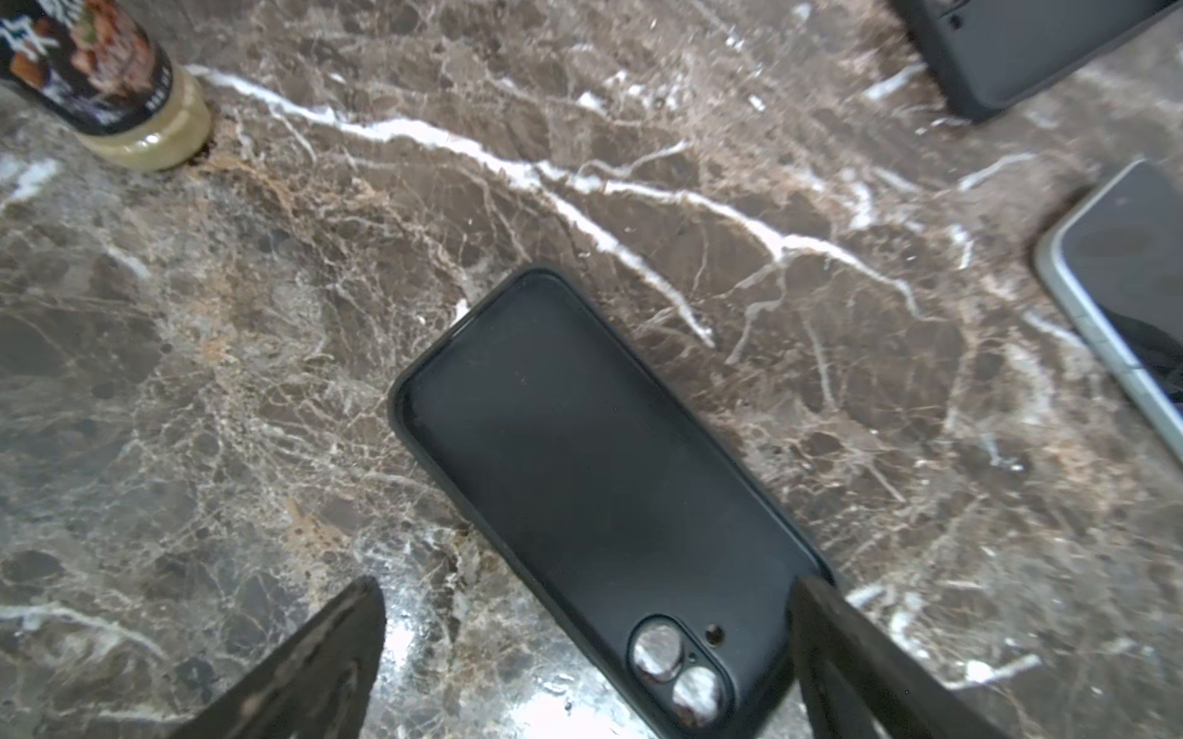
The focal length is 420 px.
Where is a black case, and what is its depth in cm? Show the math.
Pixel: (601, 488)
Edge pixels: (453, 327), (783, 692)
Size in pixels = √((783 − 453)² + (692 − 327)²) = 492 px
True size ≈ 15.5 cm
Distance from the camera = focal length × true size / size in pixels = 420 × 15.5 / 492 = 13.2 cm
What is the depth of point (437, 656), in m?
0.128
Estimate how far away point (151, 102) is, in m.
0.125
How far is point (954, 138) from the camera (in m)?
0.177
